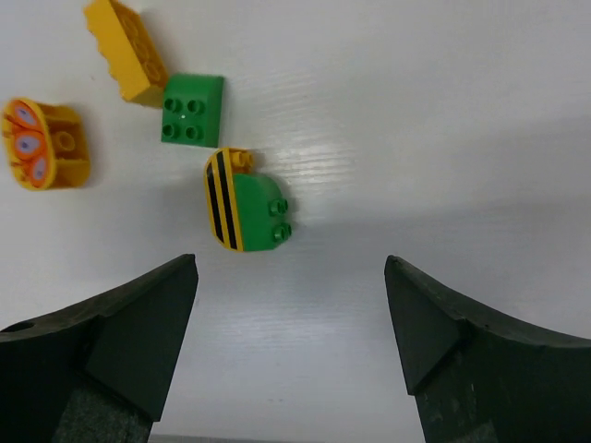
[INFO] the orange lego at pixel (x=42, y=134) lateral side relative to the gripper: left
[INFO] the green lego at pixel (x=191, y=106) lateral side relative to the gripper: left
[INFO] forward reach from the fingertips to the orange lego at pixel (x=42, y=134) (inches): 4.4
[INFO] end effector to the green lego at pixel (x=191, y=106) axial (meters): 0.116
